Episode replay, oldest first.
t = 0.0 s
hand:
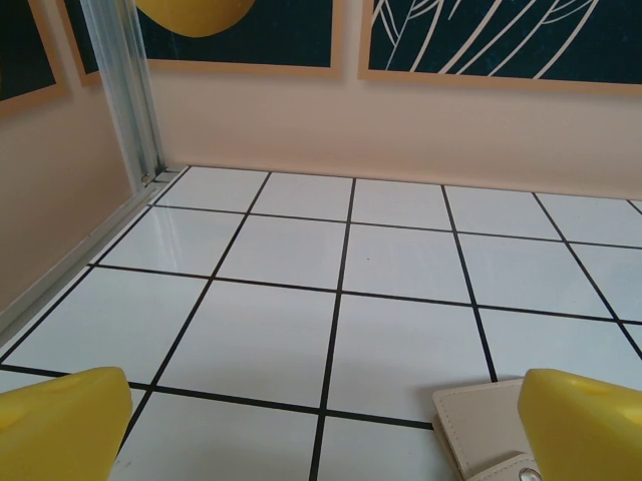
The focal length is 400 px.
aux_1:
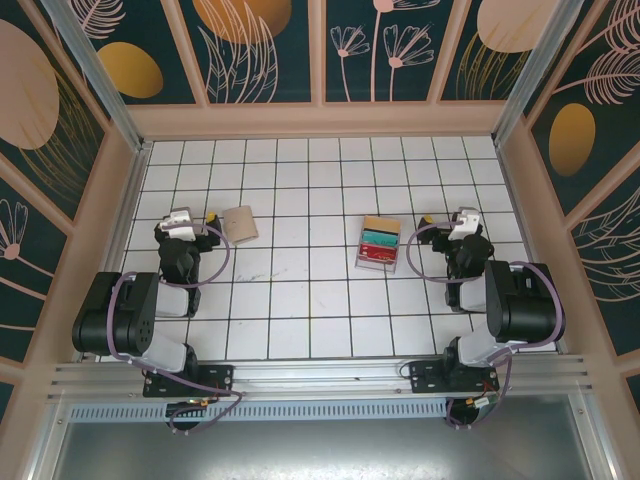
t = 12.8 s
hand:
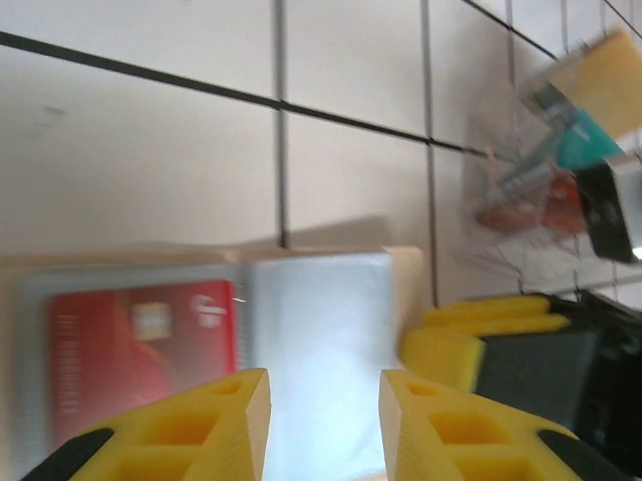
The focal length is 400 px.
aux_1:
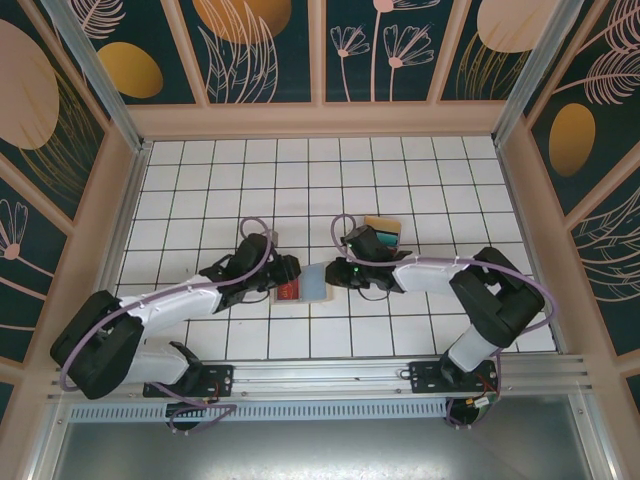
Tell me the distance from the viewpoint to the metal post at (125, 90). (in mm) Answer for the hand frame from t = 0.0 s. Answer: The metal post at (125, 90) has a depth from the camera of 447 millimeters.
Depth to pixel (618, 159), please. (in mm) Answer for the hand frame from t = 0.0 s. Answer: From the lens, pixel (618, 159) is about 441 millimeters away.
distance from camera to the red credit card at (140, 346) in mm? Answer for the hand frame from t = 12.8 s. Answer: The scene depth at the red credit card at (140, 346) is 118 millimeters.
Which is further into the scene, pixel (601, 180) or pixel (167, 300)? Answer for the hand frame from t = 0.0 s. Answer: Comparing pixel (601, 180) with pixel (167, 300), the object at greater depth is pixel (601, 180).
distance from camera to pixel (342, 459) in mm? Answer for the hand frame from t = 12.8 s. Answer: The range from the camera to pixel (342, 459) is 171 millimeters.
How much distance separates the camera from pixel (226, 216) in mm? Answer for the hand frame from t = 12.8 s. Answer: The camera sees pixel (226, 216) at a depth of 149 millimeters.
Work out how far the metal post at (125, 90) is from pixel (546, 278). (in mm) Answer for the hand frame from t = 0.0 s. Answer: The distance of the metal post at (125, 90) from pixel (546, 278) is about 468 millimeters.
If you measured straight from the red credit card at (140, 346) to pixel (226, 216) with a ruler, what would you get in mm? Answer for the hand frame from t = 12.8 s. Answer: A straight line from the red credit card at (140, 346) to pixel (226, 216) would be 54 millimeters long.
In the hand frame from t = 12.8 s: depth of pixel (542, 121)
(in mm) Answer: The distance from the camera to pixel (542, 121) comes out to 218 millimeters.
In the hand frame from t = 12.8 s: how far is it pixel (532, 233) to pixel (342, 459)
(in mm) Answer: Going straight from pixel (532, 233) to pixel (342, 459) covers 160 millimeters.
